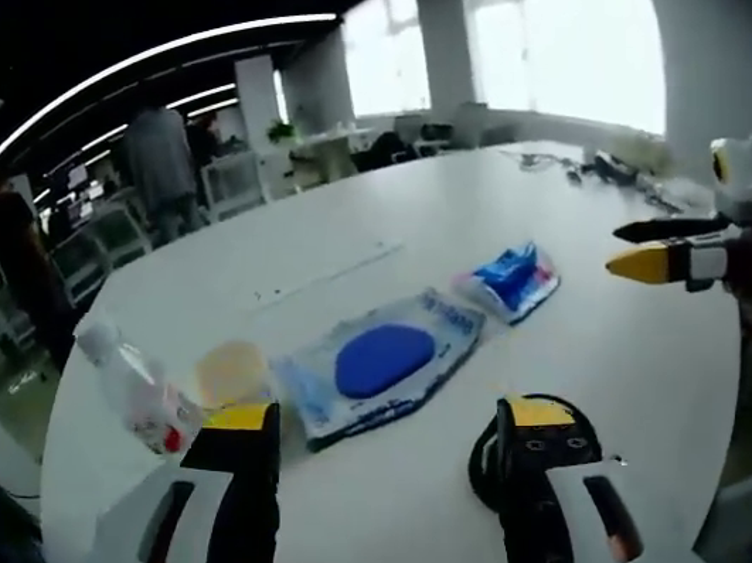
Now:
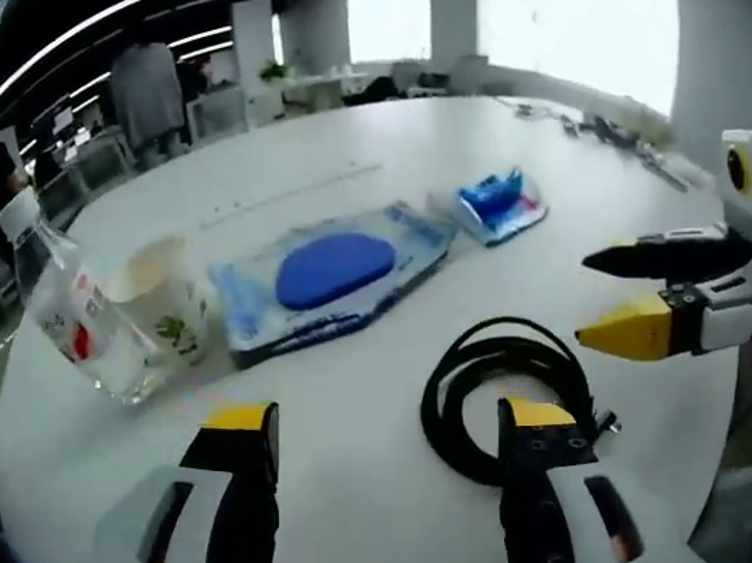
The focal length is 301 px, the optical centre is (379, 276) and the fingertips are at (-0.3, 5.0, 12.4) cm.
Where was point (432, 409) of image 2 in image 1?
[478, 469]
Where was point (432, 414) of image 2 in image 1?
[478, 473]
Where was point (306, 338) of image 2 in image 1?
[370, 423]
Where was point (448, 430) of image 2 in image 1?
[490, 484]
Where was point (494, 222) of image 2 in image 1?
[514, 301]
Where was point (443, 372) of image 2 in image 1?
[486, 438]
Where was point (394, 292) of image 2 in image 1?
[438, 378]
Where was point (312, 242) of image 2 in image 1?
[361, 335]
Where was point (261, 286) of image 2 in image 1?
[322, 378]
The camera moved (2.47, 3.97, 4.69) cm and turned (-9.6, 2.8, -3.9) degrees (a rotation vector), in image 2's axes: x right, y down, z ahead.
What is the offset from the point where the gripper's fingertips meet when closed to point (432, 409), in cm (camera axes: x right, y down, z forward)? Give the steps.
Match in image 1: (478, 469)
Lens distortion: too large to triangulate
Depth ~ 16.2 cm
Right of the camera ~ 3.1 cm
Down from the camera ~ 7.8 cm
From the fingertips = (right, down, depth) - fingertips = (3.1, 7.8, 16.2) - (-0.3, 5.0, 12.4) = (3.4, 2.8, 3.8) cm
Between the fingers? no
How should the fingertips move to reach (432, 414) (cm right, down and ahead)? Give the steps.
Match in image 1: (478, 473)
Lens distortion: too large to triangulate
Depth ~ 16.0 cm
Right of the camera ~ 3.0 cm
Down from the camera ~ 8.0 cm
From the fingertips = (right, down, depth) - fingertips = (3.0, 8.0, 16.0) - (-0.3, 5.0, 12.4) = (3.3, 3.0, 3.6) cm
Between the fingers? no
